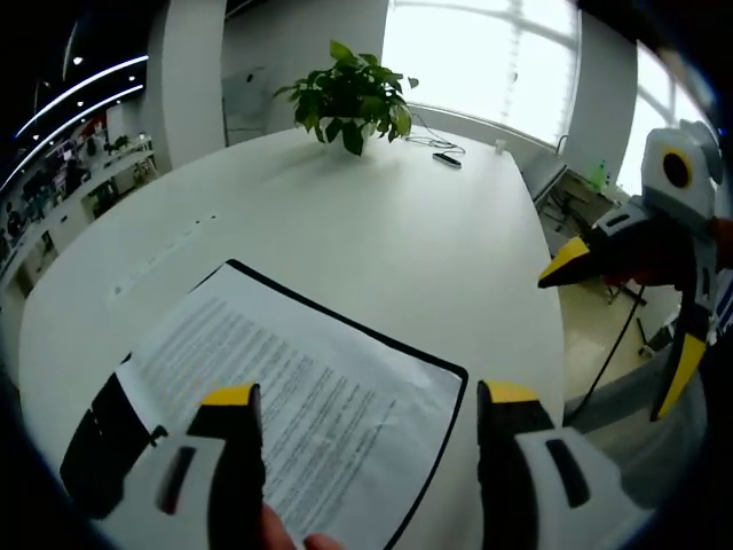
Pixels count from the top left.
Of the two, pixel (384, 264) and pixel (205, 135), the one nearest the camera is pixel (384, 264).
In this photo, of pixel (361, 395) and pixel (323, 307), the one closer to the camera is pixel (361, 395).
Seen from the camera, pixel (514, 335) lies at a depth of 9.4 inches.
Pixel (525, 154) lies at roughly 62.8 inches from the camera.
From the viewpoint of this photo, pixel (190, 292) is 9.5 inches away.
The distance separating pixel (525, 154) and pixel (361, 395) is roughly 90.0 inches.
